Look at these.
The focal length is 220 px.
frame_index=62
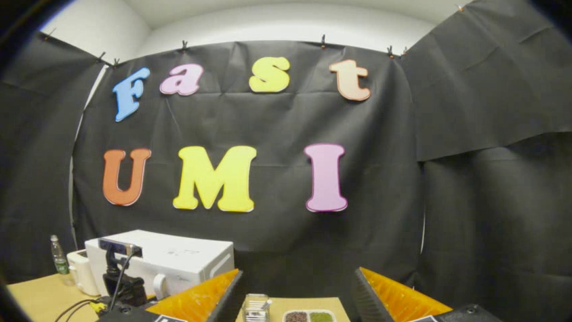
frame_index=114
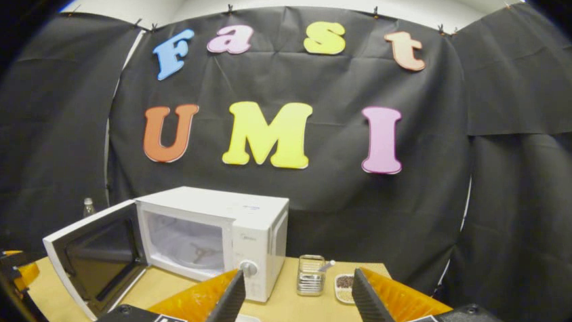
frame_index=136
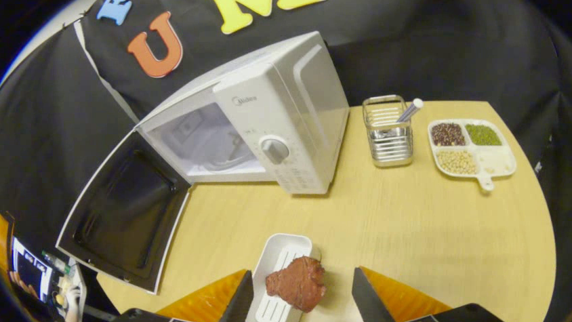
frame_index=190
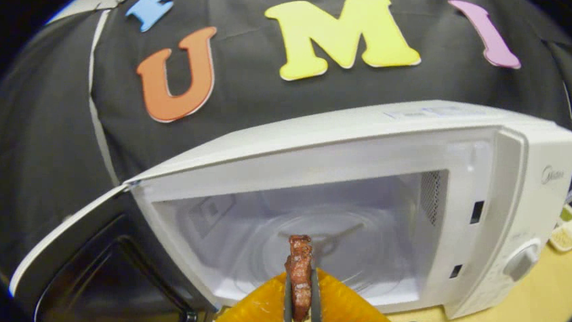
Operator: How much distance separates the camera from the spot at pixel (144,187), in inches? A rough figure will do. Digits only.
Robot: 8
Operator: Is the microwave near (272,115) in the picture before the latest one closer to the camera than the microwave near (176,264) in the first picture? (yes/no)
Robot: yes
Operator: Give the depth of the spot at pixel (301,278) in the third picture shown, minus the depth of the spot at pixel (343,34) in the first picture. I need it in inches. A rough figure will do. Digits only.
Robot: -39
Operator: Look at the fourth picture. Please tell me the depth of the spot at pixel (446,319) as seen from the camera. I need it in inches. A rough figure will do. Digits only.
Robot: 6
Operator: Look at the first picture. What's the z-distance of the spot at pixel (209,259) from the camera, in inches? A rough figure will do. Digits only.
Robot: 19
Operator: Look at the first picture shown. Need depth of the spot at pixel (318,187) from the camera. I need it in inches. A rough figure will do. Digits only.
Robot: 33
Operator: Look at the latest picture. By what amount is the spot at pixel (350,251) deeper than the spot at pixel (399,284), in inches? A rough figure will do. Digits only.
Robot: 4
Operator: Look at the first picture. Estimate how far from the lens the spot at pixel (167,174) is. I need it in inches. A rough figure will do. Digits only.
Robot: 34
